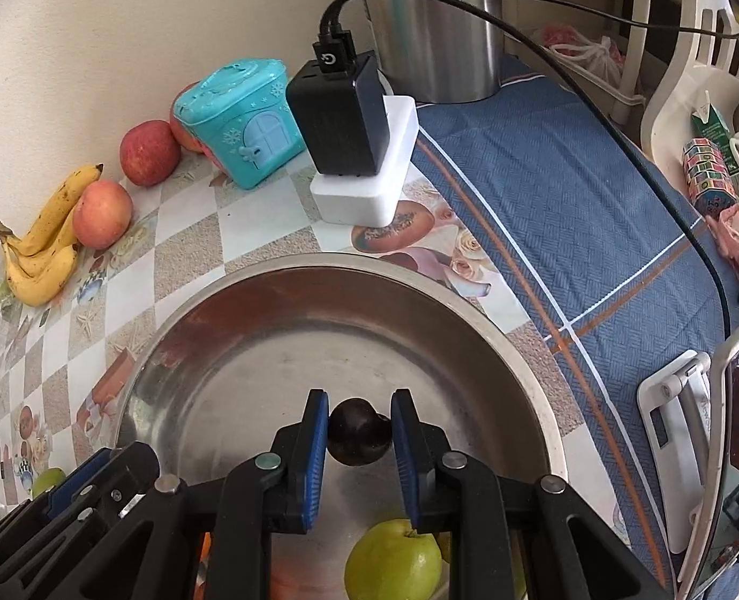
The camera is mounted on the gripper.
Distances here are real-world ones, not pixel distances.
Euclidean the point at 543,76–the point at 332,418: 39 cm.
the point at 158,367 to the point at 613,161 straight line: 36 cm.
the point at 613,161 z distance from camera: 20 cm.
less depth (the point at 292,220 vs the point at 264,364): The point at 264,364.
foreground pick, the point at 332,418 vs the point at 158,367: The point at 332,418.
